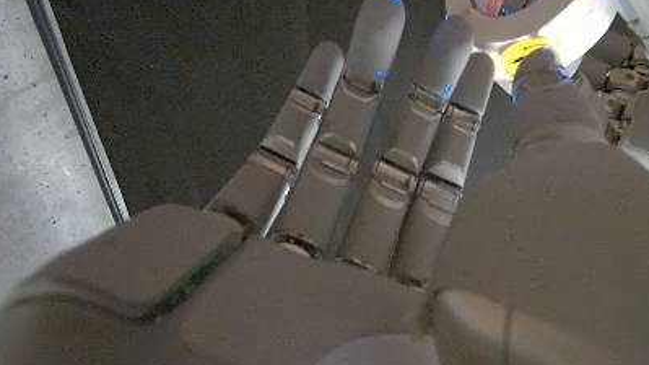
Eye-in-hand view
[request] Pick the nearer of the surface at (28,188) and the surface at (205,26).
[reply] surface at (205,26)
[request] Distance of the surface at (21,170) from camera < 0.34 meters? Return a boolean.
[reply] false
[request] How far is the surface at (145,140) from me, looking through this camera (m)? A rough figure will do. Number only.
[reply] 0.72
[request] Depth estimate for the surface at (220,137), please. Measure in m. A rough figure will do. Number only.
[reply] 0.70
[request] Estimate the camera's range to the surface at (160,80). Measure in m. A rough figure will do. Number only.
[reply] 0.65
